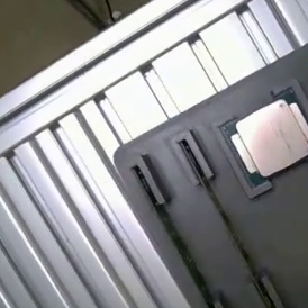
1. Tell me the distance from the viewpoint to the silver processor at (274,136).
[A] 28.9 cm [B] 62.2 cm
A
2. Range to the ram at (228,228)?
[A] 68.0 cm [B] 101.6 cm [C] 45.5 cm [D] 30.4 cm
D
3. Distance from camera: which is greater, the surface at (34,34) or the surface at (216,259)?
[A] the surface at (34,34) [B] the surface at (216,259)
A
